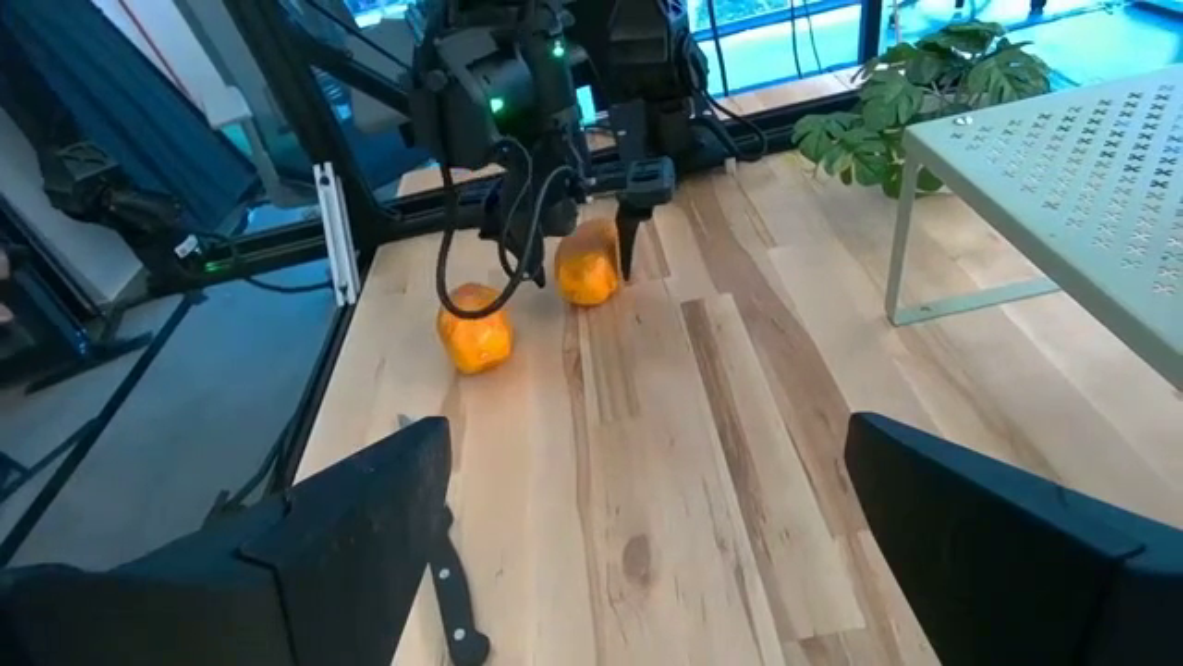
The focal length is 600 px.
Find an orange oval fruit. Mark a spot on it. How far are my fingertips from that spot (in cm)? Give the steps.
Where the fingertips would meet: pixel (661, 436), depth ≈ 10.9 cm
Orange oval fruit: pixel (588, 248), depth ≈ 51.8 cm
Ahead = object depth - fingertip depth = 51.8 - 10.9 = 40.9 cm
Right of the fingertips ≈ -2.4 cm
Down from the fingertips ≈ -9.2 cm
Distance = sqrt(ahead^2 + right^2 + down^2) = sqrt(40.9^2 + (-2.4)^2 + (-9.2)^2) = 42.0 cm
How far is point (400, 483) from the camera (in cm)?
8.4
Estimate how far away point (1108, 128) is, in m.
0.307
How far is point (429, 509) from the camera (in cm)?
9.5
